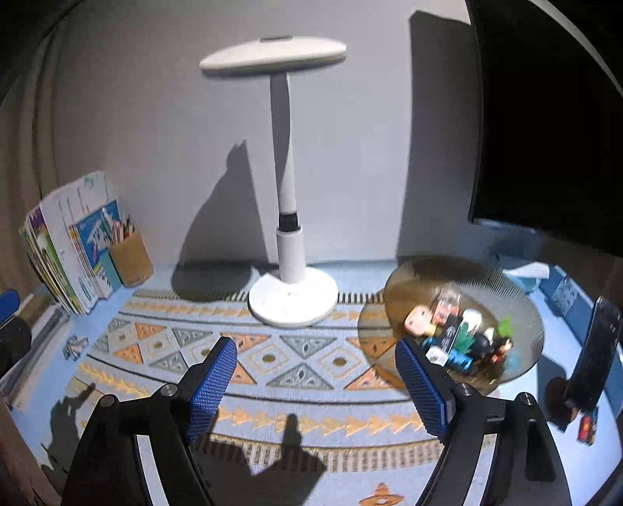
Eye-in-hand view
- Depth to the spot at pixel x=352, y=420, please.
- That's 0.238 metres.
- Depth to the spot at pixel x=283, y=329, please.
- That's 0.365 metres.
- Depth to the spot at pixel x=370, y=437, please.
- That's 0.217 metres.
